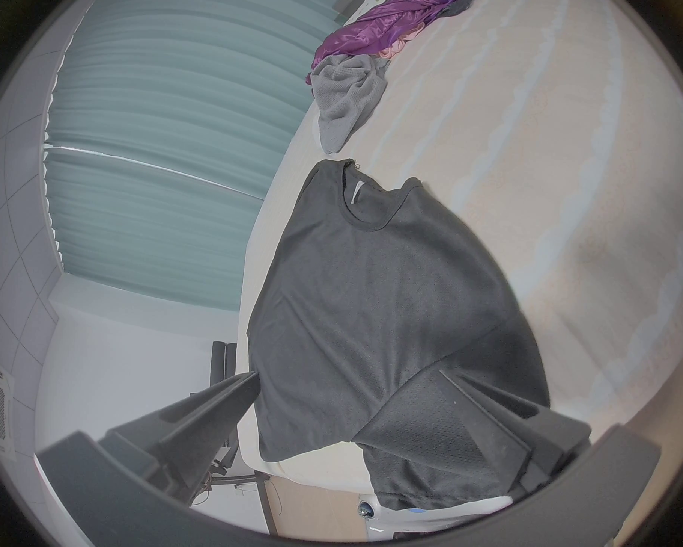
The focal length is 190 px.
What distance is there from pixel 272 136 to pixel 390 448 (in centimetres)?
167.7

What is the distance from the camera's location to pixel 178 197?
51.23 inches

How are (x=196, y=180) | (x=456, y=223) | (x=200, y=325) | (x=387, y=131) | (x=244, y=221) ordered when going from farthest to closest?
(x=200, y=325) → (x=244, y=221) → (x=196, y=180) → (x=387, y=131) → (x=456, y=223)

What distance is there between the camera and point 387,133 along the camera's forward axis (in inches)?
9.29

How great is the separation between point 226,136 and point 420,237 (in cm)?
164.9

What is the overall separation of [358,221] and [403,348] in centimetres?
15.5

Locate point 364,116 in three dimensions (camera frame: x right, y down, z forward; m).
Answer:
(0.040, -0.280, 0.290)

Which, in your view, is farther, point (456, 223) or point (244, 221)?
point (244, 221)

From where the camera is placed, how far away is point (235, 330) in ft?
7.66

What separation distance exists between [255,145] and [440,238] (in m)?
1.60

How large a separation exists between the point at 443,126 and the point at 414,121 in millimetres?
54

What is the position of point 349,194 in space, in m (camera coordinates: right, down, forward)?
(0.012, -0.111, 0.263)

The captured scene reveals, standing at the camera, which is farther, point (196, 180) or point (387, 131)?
point (196, 180)

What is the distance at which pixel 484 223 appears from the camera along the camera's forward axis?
116mm

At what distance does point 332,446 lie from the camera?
0.18m

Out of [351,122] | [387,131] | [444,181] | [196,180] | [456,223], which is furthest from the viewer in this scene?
[196,180]

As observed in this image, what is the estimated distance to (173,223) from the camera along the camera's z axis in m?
1.44

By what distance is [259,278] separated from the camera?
2.314ft

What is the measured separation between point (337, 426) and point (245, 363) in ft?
2.00

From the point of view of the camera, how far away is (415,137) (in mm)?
189

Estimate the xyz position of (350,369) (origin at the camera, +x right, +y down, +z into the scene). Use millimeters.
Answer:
(9, 97, 184)

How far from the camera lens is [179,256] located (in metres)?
1.68

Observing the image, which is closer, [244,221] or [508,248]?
[508,248]
